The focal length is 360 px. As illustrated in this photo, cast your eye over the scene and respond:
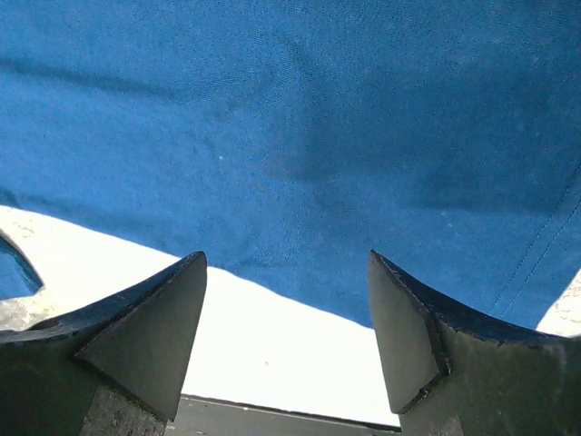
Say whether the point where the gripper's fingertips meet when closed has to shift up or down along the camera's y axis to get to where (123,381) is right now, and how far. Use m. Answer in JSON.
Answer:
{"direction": "down", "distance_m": 0.019}

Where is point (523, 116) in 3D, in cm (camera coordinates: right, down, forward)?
(8.7, -3.8, 13.7)

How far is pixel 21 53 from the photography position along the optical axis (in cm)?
17.5

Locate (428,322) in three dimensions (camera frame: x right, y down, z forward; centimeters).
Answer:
(2.9, 2.4, 8.0)

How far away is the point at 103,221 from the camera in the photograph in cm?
23.4

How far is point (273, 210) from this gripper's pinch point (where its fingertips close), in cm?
5.0

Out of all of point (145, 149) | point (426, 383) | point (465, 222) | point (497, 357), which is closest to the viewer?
point (497, 357)

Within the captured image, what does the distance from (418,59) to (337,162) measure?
0.06m

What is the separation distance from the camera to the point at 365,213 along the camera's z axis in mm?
180

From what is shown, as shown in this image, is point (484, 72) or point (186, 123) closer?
point (484, 72)

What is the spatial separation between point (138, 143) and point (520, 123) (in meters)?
0.18

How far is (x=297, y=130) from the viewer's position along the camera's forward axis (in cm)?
16.4

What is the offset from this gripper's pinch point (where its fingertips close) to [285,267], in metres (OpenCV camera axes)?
(-0.002, 0.012, 0.066)

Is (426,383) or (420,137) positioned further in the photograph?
(420,137)

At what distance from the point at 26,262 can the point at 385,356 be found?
30.1 centimetres

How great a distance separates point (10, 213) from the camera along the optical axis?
0.26 m

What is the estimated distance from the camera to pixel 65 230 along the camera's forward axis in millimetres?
251

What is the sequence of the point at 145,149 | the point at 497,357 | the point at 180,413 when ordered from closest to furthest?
the point at 497,357, the point at 145,149, the point at 180,413

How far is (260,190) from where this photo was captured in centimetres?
18.8

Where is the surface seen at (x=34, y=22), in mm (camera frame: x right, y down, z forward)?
(-123, -90, 165)

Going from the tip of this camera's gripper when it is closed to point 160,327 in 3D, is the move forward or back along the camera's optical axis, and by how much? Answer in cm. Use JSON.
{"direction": "back", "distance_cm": 4.8}

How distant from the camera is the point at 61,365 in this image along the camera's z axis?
6.0cm

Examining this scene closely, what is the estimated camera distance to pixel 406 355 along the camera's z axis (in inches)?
3.71

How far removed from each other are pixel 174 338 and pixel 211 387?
9.91 inches

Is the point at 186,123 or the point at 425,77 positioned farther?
the point at 186,123

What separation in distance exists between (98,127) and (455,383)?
0.20 metres

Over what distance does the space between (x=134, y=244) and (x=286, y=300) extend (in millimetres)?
109
